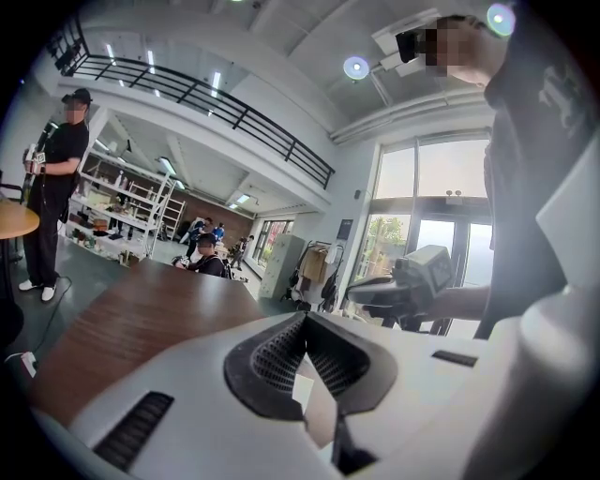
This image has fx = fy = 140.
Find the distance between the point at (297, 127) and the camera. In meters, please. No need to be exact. About 3.07 m.
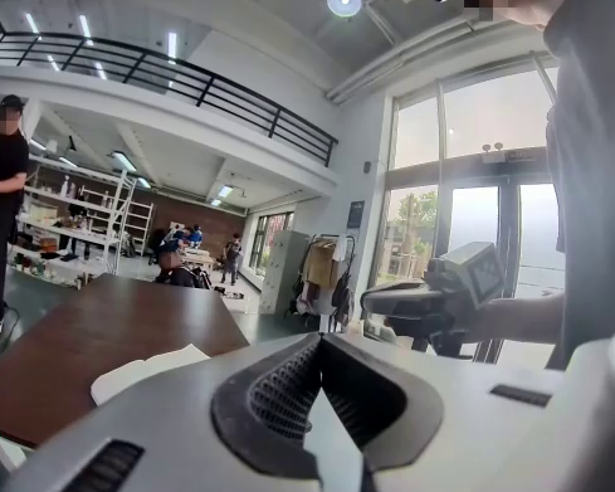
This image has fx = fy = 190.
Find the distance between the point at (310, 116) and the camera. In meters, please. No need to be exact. About 3.47 m.
